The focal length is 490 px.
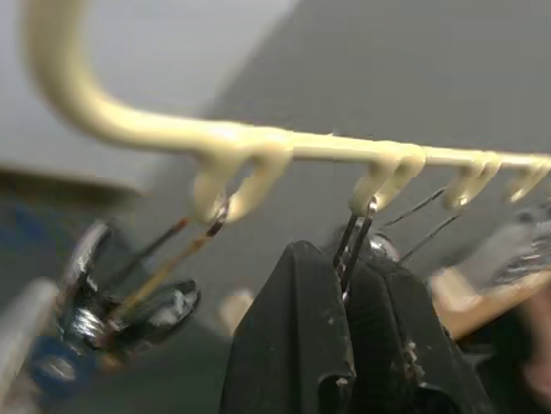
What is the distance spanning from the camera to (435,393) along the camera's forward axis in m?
0.061

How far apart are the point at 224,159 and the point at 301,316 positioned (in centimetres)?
3.3

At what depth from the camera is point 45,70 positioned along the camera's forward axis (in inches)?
2.96

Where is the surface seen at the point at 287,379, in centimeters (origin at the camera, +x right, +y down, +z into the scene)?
(0.2, 2.2, 6.2)

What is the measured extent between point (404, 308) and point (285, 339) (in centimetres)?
2.0

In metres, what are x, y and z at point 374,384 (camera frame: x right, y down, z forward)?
(0.014, 0.026, 0.069)

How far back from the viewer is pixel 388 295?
7.7 centimetres

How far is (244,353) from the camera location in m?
0.071

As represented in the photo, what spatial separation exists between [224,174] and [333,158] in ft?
0.073

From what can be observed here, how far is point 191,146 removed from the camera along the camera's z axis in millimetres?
87

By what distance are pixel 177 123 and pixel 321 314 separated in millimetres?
42

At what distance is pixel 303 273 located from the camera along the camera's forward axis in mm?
80

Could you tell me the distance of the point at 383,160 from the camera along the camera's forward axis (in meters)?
0.098

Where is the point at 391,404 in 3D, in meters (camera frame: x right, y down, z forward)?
(0.016, 0.027, 0.064)

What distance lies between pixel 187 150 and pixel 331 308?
3.8 centimetres

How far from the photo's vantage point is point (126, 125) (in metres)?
0.082

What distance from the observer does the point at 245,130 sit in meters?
0.090
